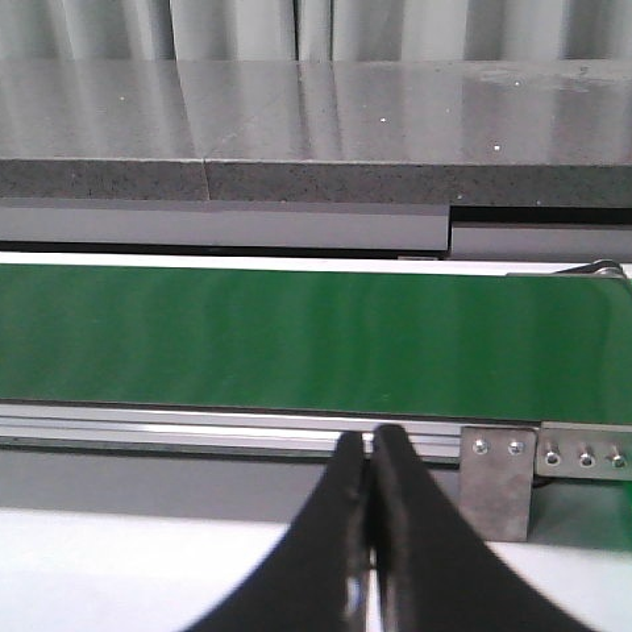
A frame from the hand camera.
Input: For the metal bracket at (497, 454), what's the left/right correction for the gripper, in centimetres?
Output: 5.6 centimetres right
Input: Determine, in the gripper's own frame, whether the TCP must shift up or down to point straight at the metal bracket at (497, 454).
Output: down
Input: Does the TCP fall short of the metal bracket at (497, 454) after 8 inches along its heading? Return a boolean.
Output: false
